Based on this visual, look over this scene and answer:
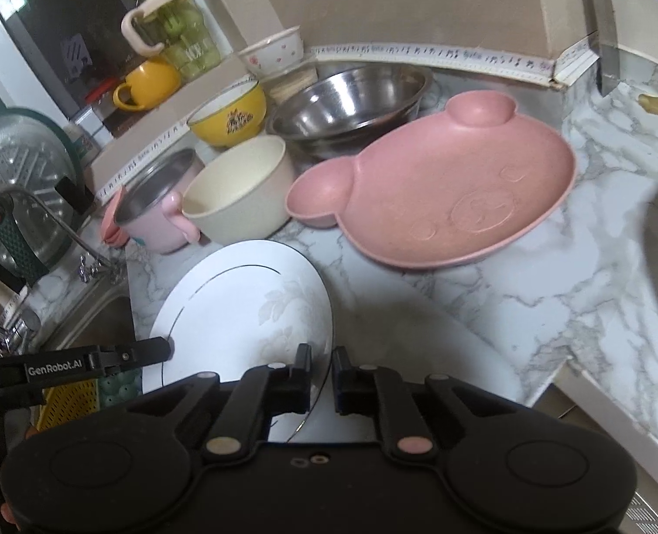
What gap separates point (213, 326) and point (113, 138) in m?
0.525

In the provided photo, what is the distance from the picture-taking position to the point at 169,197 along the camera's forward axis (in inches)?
10.19

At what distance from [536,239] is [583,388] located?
104 millimetres

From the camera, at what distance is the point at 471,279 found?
7.51 inches

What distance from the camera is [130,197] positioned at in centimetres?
34.7

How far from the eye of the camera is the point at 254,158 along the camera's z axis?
0.318 m

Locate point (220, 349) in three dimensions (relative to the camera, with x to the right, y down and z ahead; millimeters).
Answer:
(-67, 51, 190)

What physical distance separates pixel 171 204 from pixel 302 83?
0.328m

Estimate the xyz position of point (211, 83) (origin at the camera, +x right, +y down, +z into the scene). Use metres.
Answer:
(-0.203, -0.325, 0.480)

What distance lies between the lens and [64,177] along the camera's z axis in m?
0.372

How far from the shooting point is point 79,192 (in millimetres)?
401

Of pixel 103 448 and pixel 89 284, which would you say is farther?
pixel 89 284

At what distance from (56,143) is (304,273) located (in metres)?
0.492

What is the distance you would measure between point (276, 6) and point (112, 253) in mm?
513

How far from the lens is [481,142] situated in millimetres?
253

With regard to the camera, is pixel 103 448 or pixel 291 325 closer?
pixel 103 448

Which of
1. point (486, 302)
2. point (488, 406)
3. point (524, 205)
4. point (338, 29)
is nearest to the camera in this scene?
point (488, 406)

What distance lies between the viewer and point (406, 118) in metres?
0.275

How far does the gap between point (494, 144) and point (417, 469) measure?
0.275 meters

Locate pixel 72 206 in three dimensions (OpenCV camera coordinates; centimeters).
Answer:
(-41.5, -10.2, 40.1)

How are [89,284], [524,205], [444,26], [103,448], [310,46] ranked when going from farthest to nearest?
[310,46]
[89,284]
[444,26]
[524,205]
[103,448]

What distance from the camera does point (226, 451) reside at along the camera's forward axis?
5.2 centimetres
